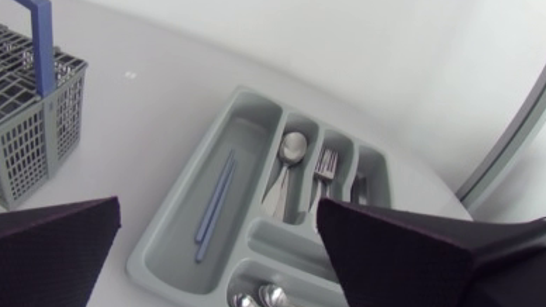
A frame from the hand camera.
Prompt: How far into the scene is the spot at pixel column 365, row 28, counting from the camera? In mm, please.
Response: ~702mm.

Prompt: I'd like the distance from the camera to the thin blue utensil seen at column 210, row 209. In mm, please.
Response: ~370mm.

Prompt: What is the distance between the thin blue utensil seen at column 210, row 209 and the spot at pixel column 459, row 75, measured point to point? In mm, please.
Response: ~728mm.

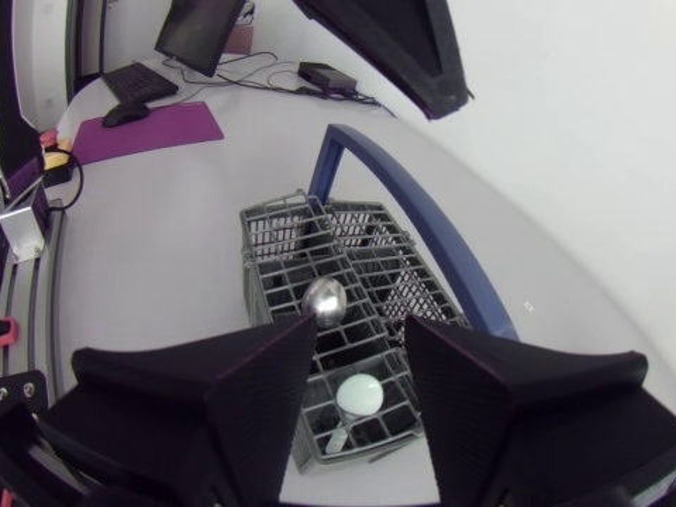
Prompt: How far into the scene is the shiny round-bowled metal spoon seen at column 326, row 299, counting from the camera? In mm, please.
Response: ~201mm.

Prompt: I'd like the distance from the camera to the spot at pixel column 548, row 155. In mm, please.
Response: ~590mm.

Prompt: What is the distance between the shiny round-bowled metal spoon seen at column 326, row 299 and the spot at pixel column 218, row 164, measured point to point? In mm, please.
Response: ~441mm.

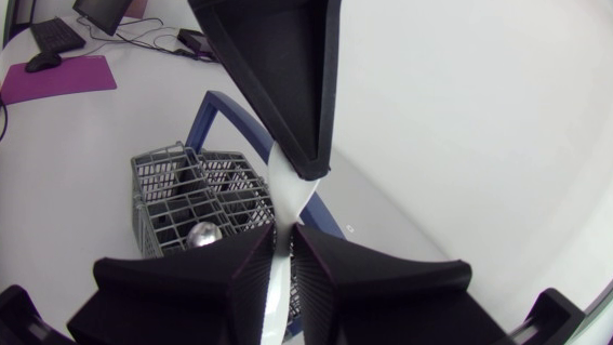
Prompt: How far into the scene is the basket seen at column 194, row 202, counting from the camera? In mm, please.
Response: ~223mm.

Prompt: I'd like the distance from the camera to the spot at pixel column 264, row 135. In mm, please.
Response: ~175mm.

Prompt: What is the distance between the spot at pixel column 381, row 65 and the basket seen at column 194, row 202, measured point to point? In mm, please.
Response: ~670mm.

